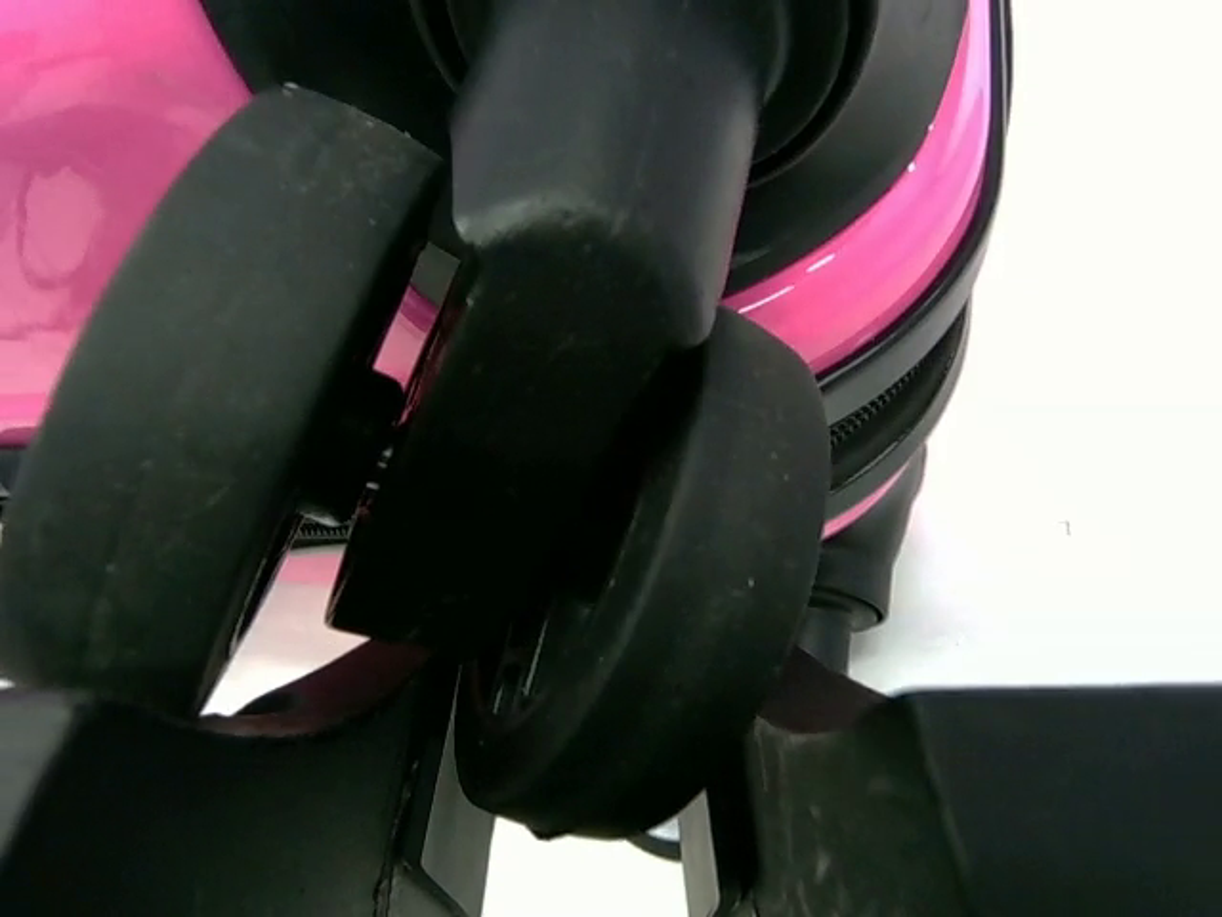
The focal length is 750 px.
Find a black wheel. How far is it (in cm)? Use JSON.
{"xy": [596, 717], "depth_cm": 6.4}
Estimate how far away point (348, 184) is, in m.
0.064
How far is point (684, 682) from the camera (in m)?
0.064
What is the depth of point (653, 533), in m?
0.065
